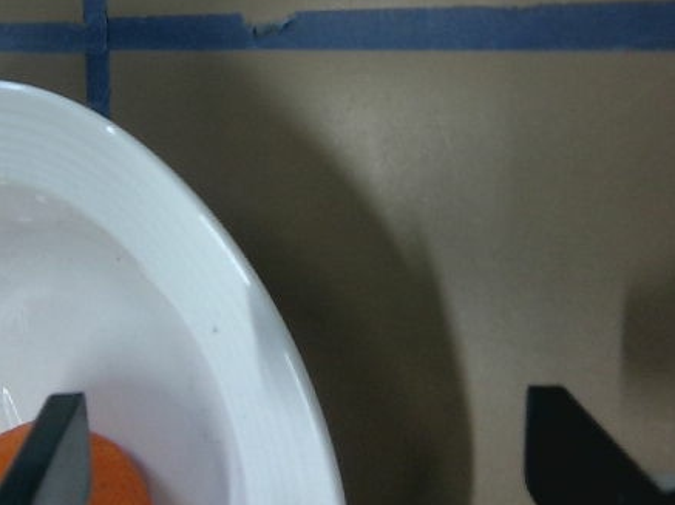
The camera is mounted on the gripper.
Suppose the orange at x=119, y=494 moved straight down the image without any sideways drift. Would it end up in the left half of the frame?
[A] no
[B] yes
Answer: B
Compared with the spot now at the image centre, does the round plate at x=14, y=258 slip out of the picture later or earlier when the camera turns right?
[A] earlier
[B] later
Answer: A
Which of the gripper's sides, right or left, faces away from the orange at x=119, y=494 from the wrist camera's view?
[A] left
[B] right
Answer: B
